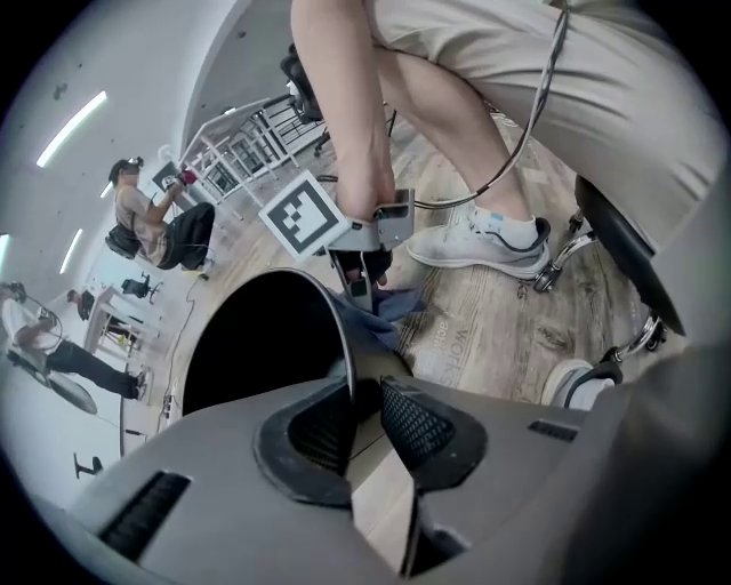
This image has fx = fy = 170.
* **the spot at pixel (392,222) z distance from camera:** 7.5 inches.
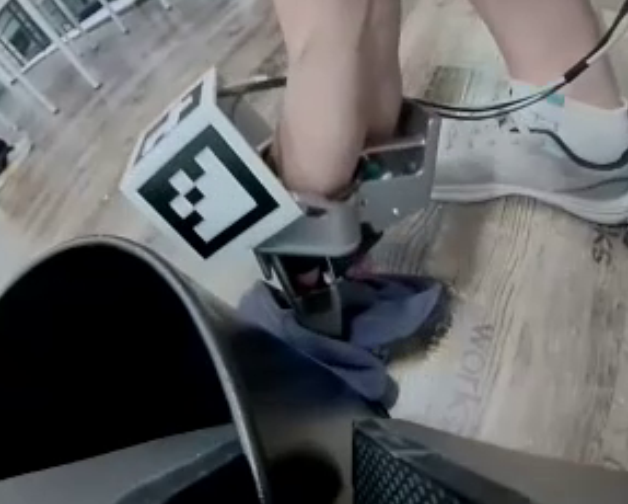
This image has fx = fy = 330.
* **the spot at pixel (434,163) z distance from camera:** 7.2 inches.
